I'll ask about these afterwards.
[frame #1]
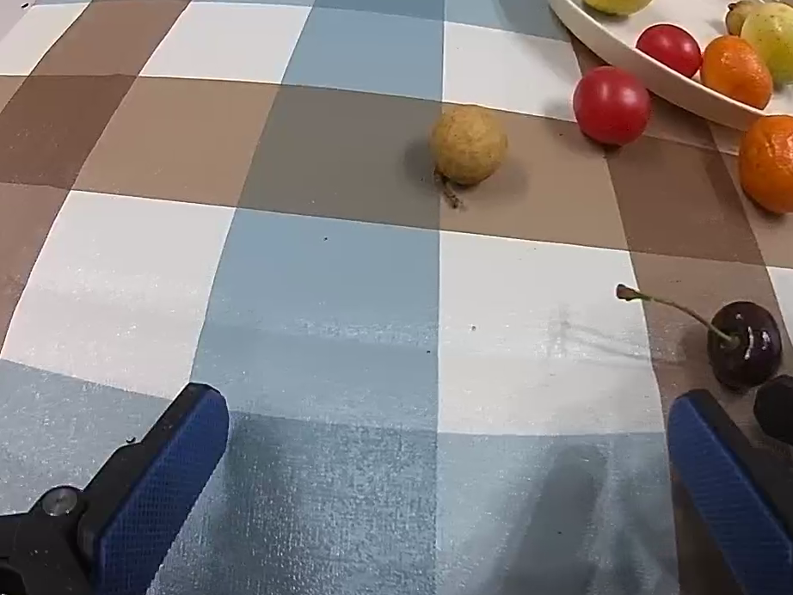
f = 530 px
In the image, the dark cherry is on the right.
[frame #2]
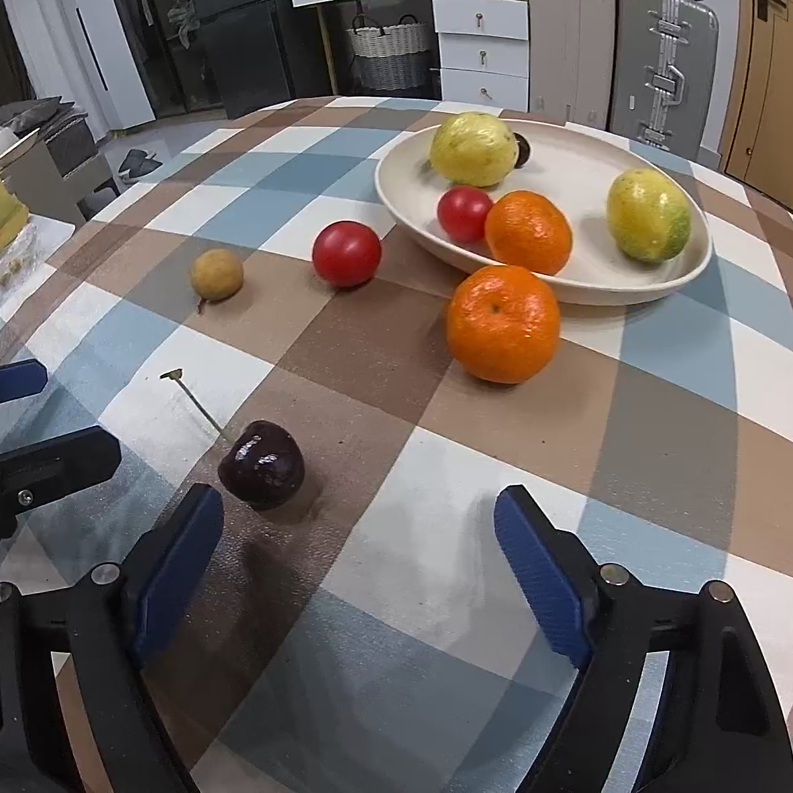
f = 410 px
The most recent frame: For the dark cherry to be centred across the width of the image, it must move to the right.
